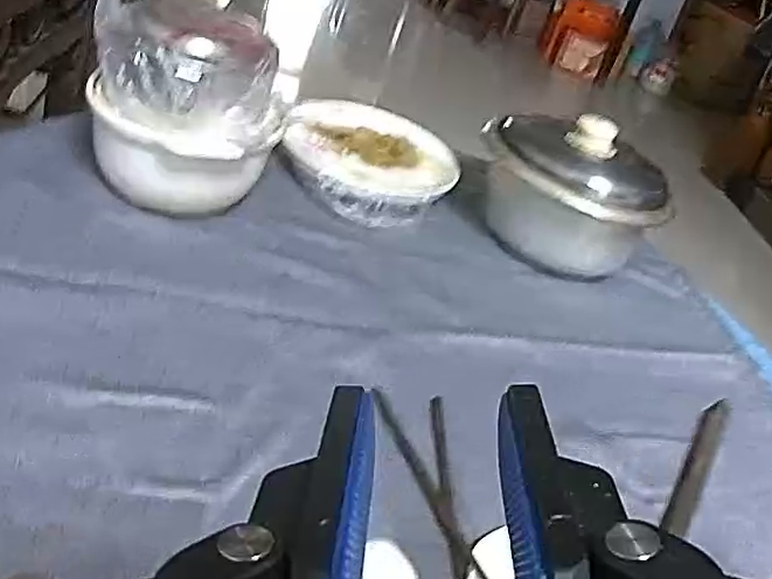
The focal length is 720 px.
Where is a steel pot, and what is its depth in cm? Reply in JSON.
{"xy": [576, 199], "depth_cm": 66.3}
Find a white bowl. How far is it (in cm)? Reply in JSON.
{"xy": [160, 173], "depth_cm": 55.0}
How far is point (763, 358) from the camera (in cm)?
71.9
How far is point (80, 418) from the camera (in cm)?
37.5
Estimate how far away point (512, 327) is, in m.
0.615
